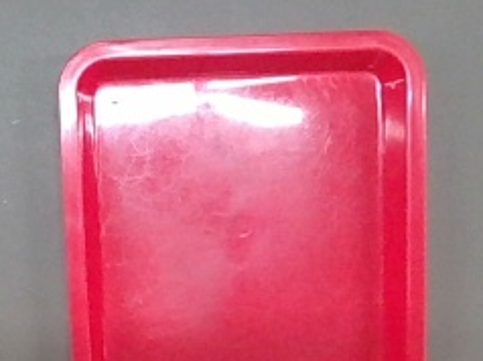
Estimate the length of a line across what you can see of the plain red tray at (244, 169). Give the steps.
Physical span ≈ 26.3 cm
Edges: (69, 268), (423, 252)
Span in the image = √((423 - 69)² + (268 - 252)²) = 354 px
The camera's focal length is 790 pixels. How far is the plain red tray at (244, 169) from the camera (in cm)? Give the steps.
Distance = focal length × physical span / span in the image = 790 × 26.3 / 354 = 58.7 cm
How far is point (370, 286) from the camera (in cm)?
61.1
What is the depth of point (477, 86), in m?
0.592
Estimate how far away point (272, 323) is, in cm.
61.4
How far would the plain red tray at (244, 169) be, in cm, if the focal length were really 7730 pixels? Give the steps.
Distance = focal length × physical span / span in the image = 7730 × 26.3 / 354 = 574.3 cm
